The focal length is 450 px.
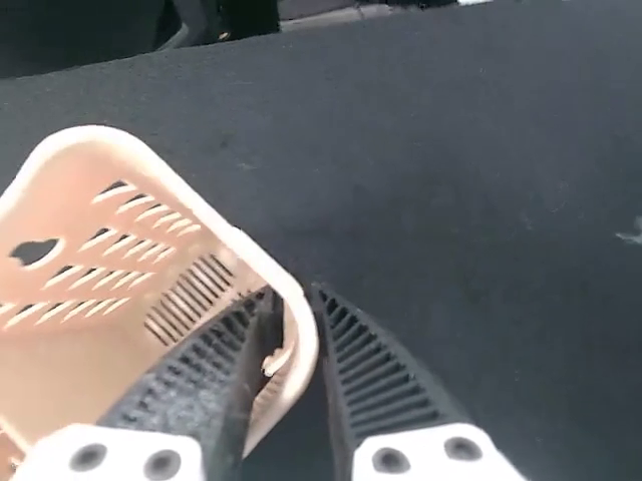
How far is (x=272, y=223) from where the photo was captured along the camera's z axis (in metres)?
0.276

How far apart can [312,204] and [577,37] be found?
19.3cm

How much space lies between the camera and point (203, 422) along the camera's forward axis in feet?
0.272

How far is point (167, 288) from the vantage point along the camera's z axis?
0.219 meters

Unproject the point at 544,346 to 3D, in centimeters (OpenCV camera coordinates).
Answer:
(11.7, 5.7, 23.4)

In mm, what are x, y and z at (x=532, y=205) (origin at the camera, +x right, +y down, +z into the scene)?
(121, -16, 255)

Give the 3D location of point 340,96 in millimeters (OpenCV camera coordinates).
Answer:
(16, -89, 296)

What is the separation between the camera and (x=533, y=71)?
279mm

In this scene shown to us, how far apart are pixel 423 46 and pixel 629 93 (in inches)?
4.86

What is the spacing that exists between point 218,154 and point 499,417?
221 millimetres

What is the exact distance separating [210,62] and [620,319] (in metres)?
0.295

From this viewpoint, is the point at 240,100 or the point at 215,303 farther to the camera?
the point at 240,100

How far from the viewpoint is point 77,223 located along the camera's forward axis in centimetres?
14.1

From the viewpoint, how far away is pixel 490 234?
254 mm

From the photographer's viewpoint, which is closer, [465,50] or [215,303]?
[215,303]

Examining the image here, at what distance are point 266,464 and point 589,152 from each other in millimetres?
245

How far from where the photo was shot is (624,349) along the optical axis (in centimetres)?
22.8

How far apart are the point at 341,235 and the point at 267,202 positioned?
51mm

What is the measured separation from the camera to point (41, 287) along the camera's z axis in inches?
6.14

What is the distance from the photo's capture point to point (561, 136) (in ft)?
0.865

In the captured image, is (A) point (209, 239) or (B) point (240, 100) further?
(B) point (240, 100)
